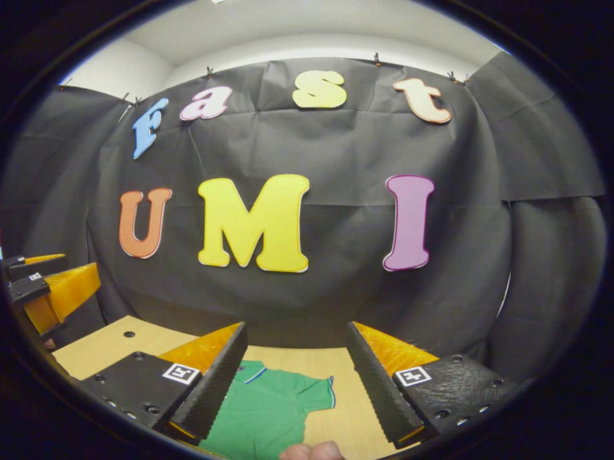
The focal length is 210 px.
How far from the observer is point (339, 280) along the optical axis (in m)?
0.552

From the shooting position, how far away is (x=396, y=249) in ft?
1.735

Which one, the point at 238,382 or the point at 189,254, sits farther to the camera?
the point at 189,254

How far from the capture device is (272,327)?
585 mm

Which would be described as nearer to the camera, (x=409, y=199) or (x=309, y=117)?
(x=409, y=199)

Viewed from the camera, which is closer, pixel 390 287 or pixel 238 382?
pixel 238 382

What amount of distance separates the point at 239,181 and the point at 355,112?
0.472 meters

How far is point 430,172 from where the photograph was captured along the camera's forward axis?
535 millimetres

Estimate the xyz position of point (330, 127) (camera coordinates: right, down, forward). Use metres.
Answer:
(0.080, -0.375, 0.581)

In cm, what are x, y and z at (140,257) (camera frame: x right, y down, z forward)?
(-62.5, 11.1, 57.5)

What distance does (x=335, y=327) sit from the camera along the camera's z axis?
588mm

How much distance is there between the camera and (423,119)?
55.3cm

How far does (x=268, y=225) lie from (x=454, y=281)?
626 mm

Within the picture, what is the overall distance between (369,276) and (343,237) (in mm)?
151

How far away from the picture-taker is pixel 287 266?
56.0 cm

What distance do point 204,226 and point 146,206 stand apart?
0.294m

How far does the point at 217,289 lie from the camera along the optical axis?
0.571m
